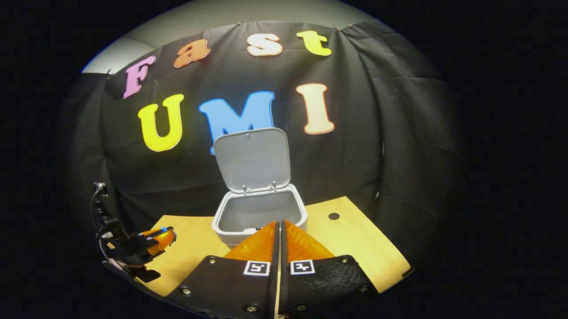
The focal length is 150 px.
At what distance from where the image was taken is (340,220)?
0.562 metres

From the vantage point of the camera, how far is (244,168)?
38.1cm

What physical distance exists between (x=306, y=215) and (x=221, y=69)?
0.758 metres

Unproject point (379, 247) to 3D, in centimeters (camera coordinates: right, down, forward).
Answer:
(37.5, 36.6, 34.3)

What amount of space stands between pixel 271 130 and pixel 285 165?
12.0 cm

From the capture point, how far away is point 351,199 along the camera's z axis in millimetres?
799

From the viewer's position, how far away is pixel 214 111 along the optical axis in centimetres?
55.7

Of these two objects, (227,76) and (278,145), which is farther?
(227,76)

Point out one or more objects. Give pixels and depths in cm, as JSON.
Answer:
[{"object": "desktop", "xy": [355, 248], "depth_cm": 38.2}]

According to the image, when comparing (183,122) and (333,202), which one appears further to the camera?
(333,202)

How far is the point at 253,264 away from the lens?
6.2cm

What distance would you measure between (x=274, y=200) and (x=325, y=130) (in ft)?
1.567

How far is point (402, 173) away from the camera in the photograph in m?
0.564

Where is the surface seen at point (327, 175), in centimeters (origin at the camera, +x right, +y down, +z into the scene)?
(25.3, 8.0, 74.7)

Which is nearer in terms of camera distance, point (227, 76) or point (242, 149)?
point (242, 149)

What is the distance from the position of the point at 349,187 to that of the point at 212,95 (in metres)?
0.928

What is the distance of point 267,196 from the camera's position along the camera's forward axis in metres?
0.416

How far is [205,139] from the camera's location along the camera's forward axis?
23.25 inches
